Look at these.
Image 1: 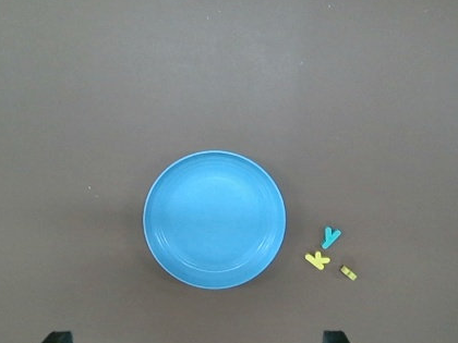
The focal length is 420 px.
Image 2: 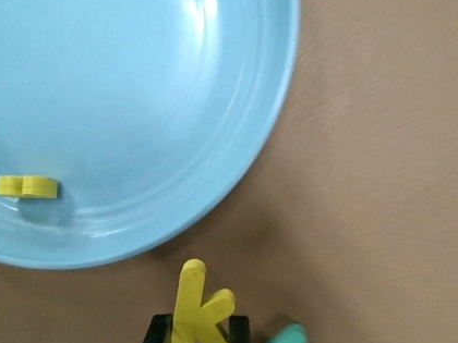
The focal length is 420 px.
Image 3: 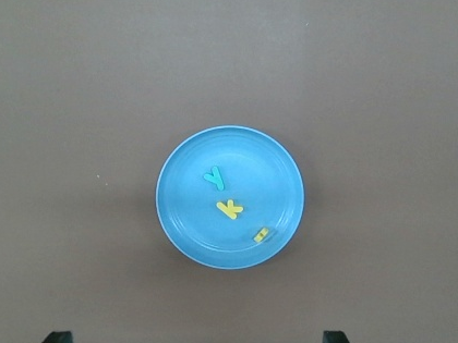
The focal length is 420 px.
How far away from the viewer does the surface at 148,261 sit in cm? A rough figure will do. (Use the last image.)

60 cm.

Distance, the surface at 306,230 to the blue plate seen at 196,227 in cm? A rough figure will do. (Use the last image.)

16 cm.

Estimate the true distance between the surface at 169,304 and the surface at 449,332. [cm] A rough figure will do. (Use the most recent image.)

42 cm.

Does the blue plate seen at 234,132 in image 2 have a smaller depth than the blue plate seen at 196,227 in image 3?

Yes.

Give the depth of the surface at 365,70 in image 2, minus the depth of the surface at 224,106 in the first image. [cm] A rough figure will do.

-42 cm.

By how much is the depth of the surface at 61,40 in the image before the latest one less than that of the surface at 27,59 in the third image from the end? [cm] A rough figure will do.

39 cm.

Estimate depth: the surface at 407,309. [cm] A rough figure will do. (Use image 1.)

64 cm.

